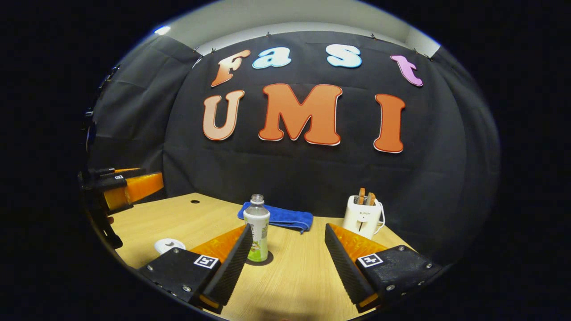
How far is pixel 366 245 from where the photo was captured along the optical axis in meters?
0.08

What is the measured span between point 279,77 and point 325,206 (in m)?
0.74

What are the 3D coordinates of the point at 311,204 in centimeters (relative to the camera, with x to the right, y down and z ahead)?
(11.0, 20.2, 61.3)

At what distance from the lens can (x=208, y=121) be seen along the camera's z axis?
27.92 inches

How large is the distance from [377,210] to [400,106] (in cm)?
51.9

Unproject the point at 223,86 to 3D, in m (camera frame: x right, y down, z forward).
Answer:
(-0.384, -0.537, 0.683)

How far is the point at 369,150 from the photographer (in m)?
0.51

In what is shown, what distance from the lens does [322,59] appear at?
0.53m

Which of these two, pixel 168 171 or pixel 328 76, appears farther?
pixel 168 171

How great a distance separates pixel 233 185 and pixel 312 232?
1.491ft

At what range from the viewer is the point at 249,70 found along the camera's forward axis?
2.098 feet

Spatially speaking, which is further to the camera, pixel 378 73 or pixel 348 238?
pixel 378 73

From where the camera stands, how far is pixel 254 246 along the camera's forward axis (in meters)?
0.28

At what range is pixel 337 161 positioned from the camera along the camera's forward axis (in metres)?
0.56

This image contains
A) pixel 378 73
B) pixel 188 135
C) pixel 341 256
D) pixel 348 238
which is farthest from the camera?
pixel 188 135

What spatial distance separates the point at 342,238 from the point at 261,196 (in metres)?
0.22

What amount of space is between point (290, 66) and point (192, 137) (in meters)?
0.74

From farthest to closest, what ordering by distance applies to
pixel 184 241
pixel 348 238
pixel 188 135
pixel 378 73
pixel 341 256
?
1. pixel 188 135
2. pixel 378 73
3. pixel 184 241
4. pixel 348 238
5. pixel 341 256

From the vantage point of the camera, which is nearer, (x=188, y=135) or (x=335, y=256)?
(x=335, y=256)

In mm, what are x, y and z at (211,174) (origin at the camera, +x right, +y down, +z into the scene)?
(-418, 63, 719)

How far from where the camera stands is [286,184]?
0.62 m

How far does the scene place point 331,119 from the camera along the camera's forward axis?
0.54 m

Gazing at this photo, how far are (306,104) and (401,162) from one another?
50.1 cm
